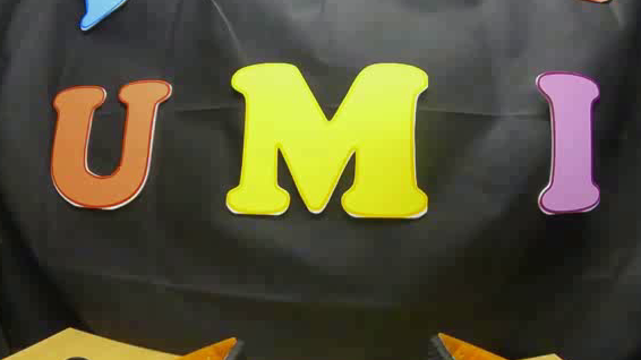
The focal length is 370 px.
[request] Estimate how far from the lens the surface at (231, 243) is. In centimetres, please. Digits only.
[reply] 58.1
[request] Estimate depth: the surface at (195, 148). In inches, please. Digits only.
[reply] 23.2
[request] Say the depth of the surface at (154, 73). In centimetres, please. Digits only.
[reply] 59.5
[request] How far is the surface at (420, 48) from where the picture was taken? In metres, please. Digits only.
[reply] 0.557
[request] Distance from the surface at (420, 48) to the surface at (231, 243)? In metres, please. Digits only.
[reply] 0.494
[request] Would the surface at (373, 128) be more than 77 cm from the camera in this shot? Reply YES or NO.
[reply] NO
